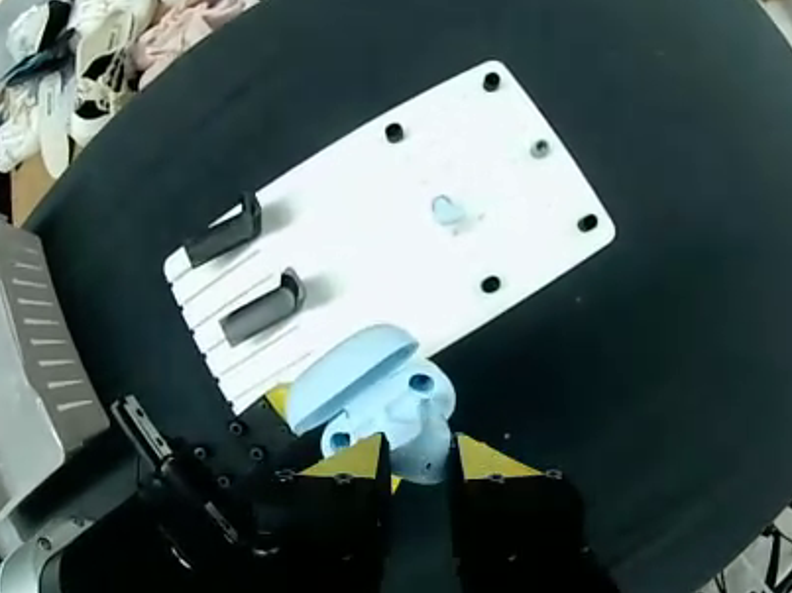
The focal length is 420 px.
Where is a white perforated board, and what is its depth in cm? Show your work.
Location: (376, 201)
Opposite edges: (322, 152), (442, 346)
Apparent size = √((442 - 322)² + (346 - 152)²) = 228 px
Real size ≈ 15.6 cm
Depth = focal length · real size / apparent size = 420 · 15.6 / 228 = 28.7 cm
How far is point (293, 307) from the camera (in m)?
0.25
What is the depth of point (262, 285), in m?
0.27
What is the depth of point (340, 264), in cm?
27.0
